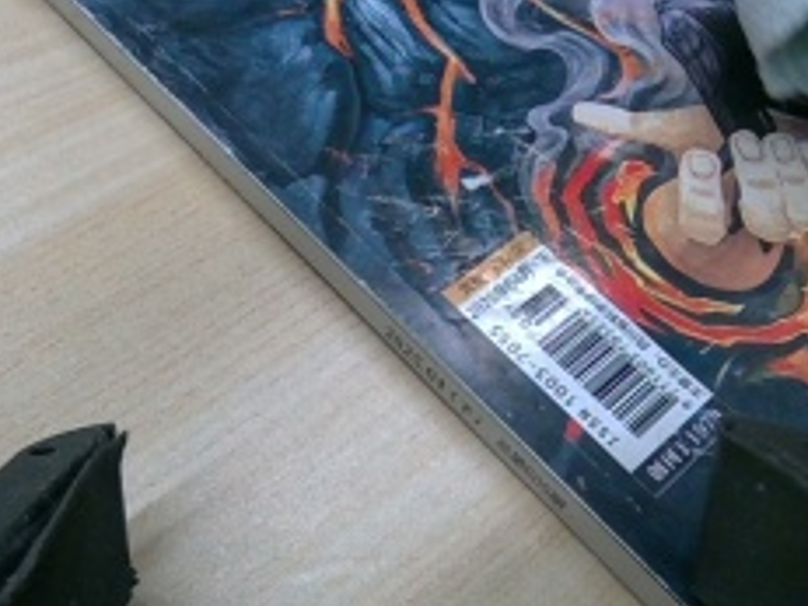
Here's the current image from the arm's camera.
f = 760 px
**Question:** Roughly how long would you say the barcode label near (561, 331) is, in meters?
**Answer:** Somewhere around 0.035 m.

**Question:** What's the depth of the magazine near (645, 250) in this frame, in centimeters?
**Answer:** 12.4 cm, roughly.

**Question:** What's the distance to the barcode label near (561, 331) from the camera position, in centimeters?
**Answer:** 11.6 cm or so.

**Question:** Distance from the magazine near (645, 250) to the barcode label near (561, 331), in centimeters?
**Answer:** The distance is about 2.3 cm.

